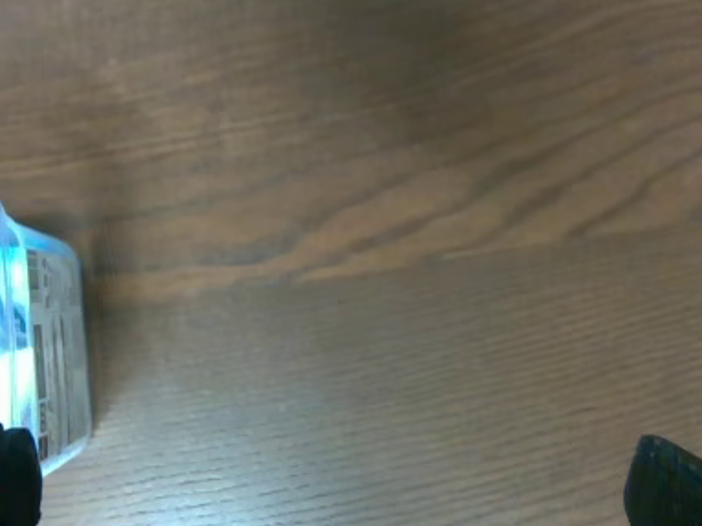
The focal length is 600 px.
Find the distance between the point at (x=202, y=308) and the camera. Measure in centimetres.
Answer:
30.6
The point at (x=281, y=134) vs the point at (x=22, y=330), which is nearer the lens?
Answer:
point at (x=22, y=330)
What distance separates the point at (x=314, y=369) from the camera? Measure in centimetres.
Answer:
30.5
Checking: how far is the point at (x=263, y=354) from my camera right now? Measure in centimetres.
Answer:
30.5
